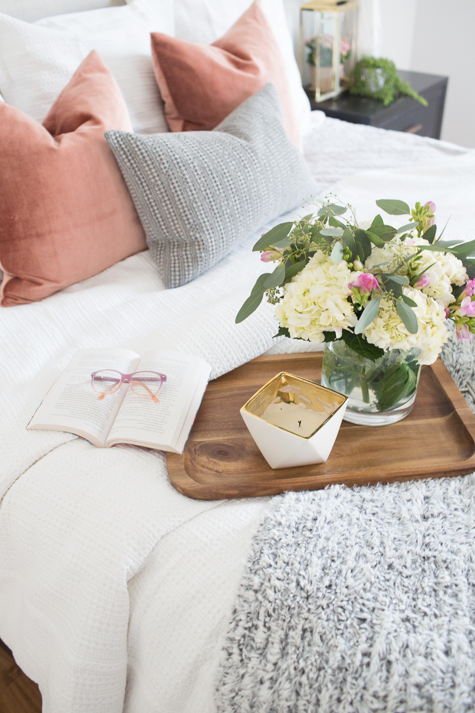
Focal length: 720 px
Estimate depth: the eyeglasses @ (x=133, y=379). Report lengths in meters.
around 1.209 m
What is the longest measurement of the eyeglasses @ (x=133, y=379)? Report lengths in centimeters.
around 12.3 cm
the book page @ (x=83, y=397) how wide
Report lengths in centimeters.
around 11.4 cm
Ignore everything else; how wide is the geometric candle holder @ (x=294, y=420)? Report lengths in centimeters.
around 13.5 cm
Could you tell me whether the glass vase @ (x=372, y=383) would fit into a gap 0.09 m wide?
no
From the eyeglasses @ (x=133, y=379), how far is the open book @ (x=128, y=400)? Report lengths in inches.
around 1.5 in
